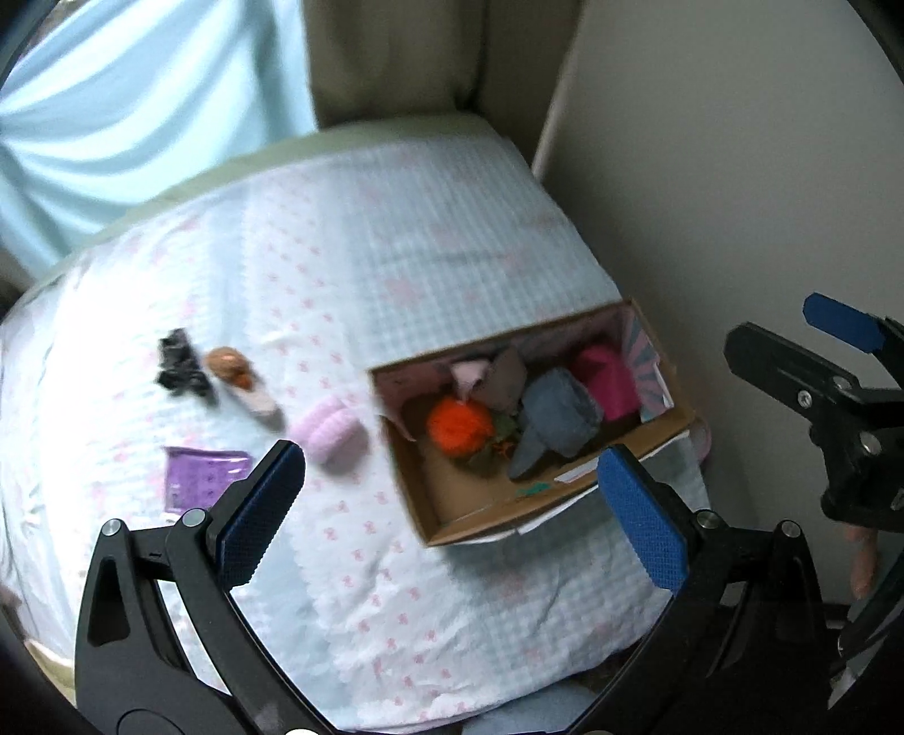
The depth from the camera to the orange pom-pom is 15 inches.
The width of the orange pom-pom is 3 inches.
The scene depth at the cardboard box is 15 inches.
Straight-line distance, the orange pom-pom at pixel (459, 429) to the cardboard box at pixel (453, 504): 4 inches.
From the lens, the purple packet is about 15 inches away.
